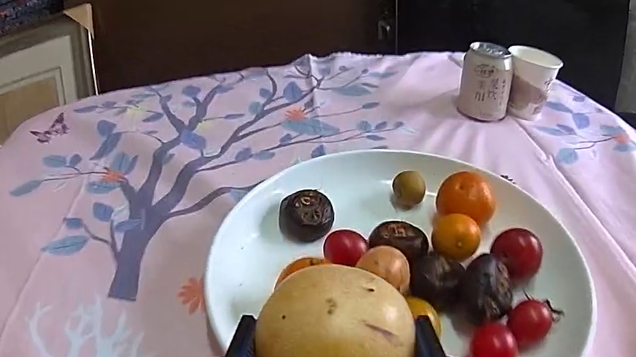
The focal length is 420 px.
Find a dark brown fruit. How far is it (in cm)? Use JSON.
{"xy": [306, 215], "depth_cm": 30.6}
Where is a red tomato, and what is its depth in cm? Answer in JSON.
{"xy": [517, 246], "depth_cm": 26.5}
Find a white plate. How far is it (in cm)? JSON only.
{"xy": [249, 250], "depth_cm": 29.3}
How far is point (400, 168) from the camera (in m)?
0.363
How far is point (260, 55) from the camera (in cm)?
112.5
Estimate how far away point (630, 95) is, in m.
1.358
